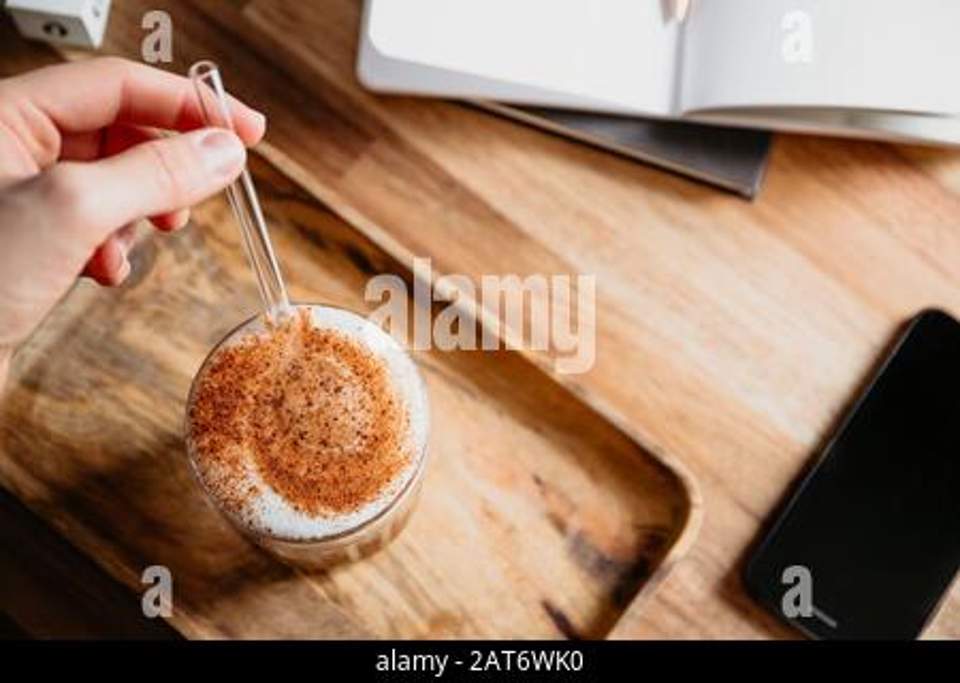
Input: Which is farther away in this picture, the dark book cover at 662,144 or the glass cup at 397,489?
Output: The dark book cover
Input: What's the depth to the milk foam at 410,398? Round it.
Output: 21 inches
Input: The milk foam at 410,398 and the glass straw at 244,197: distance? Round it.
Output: 4 inches
